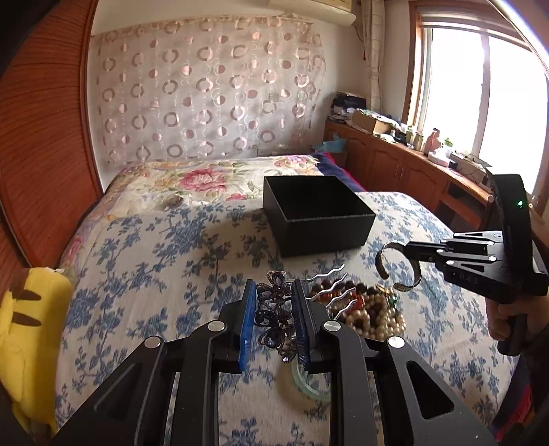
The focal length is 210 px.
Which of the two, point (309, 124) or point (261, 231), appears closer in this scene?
point (261, 231)

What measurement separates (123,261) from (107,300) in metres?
0.065

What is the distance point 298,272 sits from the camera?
24.6cm

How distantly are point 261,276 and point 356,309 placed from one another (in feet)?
0.363

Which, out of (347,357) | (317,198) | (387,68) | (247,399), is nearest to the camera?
(347,357)

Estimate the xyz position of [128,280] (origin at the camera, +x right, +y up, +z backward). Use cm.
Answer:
(-17.9, -5.8, -21.0)

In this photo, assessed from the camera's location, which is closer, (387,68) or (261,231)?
(261,231)

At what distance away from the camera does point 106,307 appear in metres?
0.173

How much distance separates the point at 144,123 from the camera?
1498 millimetres

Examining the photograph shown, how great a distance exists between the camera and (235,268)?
0.245m

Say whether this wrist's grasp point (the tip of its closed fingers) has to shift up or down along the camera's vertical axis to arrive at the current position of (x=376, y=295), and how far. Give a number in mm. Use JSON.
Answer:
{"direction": "down", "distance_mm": 33}

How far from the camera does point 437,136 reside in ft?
3.639

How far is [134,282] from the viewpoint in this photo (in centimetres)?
20.9

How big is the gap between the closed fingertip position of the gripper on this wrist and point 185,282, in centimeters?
13.8

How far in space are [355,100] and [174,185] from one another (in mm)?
1908

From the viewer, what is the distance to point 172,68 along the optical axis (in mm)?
1280

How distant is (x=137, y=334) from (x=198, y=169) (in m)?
1.187

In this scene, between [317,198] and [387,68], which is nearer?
[317,198]

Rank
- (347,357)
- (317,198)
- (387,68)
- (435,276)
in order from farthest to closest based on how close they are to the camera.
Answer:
1. (387,68)
2. (317,198)
3. (435,276)
4. (347,357)

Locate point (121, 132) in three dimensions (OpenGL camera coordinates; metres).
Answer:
(-1.451, 0.965, -1.449)

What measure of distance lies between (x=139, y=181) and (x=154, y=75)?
119.0cm

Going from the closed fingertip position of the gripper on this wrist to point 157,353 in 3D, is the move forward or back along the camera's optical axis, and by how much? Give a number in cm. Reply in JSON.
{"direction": "back", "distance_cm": 7.4}

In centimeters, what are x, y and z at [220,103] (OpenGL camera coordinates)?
(-49.8, 121.2, -165.4)

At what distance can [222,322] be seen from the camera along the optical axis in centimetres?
7.9

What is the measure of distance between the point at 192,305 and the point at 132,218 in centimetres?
22.0

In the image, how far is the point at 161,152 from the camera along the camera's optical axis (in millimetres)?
1733

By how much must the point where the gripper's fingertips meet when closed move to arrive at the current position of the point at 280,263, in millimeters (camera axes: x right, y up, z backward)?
(7, -2, -126)
